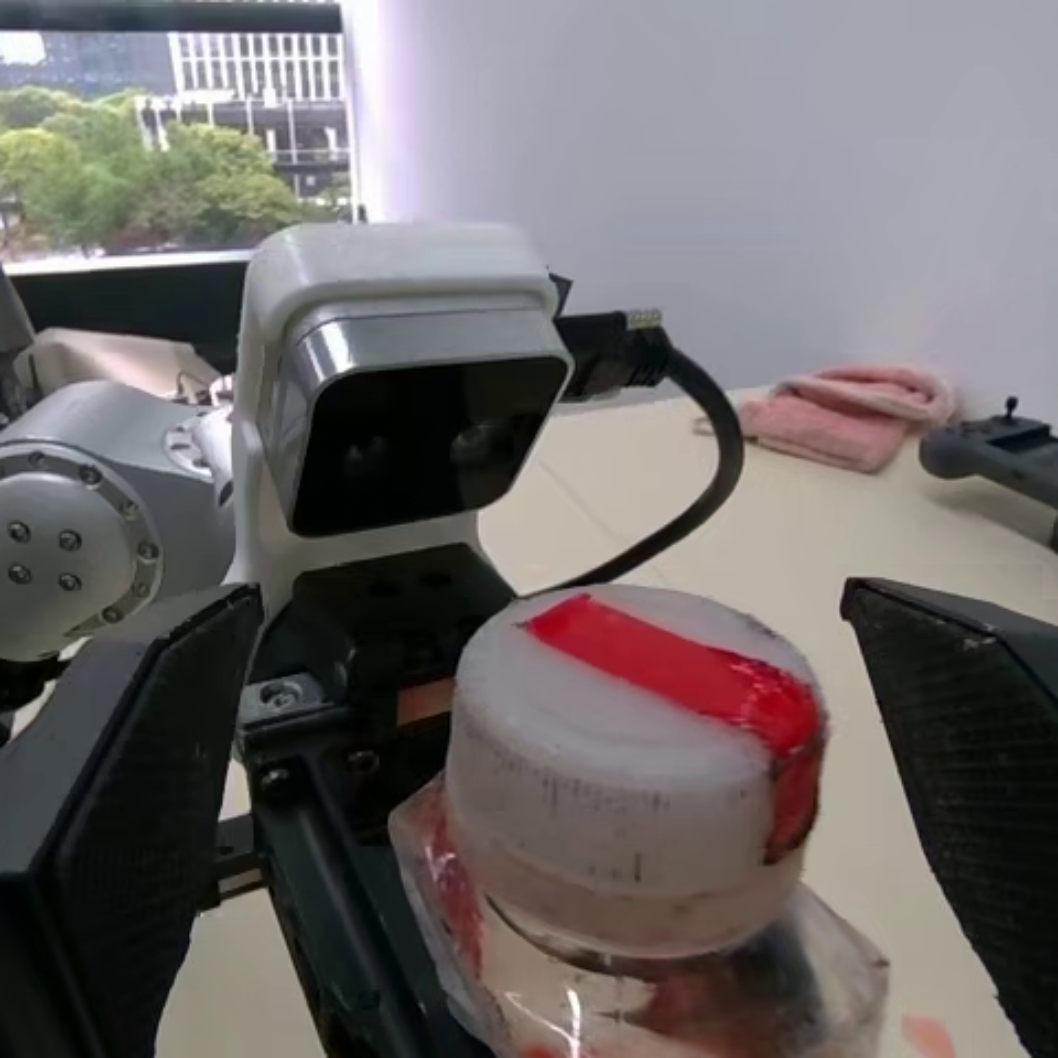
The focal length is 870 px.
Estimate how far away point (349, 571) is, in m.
0.169
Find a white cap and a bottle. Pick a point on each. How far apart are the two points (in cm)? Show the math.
White cap: pixel (618, 810), depth ≈ 8.1 cm
Bottle: pixel (602, 849), depth ≈ 8.1 cm
Gap across the image ≈ 0.4 cm
Depth gap = 8.1 - 8.1 = 0.0 cm
Straight-line distance = √(gap across the image² + depth gap²) = √(0.4² + 0.0²) = 0.4 cm
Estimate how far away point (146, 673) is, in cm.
7.4
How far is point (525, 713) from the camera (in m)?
0.086
